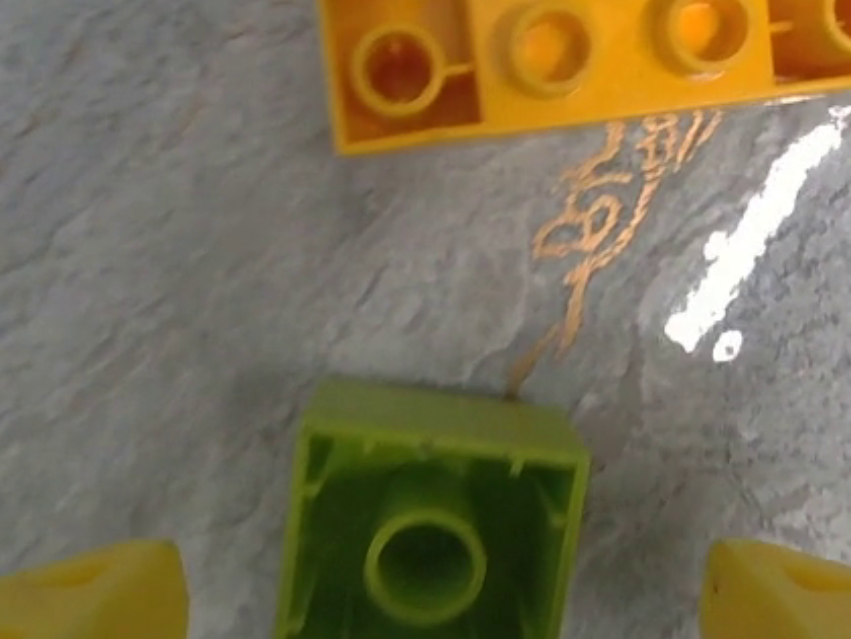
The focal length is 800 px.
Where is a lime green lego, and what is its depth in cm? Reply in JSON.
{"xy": [436, 502], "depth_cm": 9.0}
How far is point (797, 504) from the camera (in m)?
0.11
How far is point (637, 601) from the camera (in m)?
0.11
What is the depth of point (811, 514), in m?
0.11
